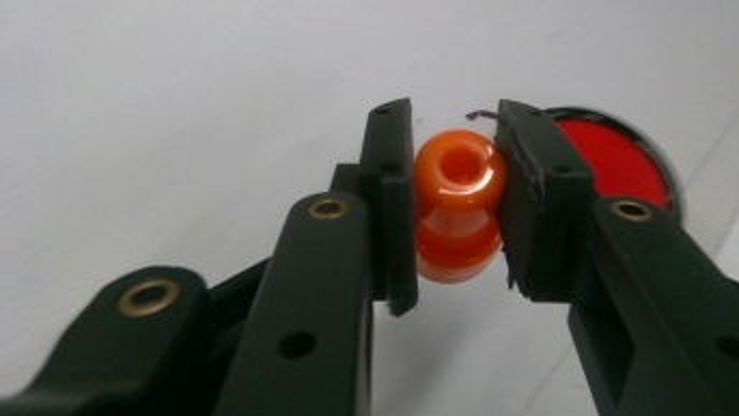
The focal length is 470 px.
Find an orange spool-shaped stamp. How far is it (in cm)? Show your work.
Pixel: (462, 173)
Edge pixels: (459, 130), (459, 281)
Span in the image = 281 - 130 = 151 px
Actual span ≈ 3.5 cm
Depth = focal length × actual span / span in the image = 470 × 3.5 / 151 = 10.9 cm
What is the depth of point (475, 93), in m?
0.196
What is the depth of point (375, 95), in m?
0.187
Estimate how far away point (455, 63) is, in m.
0.204
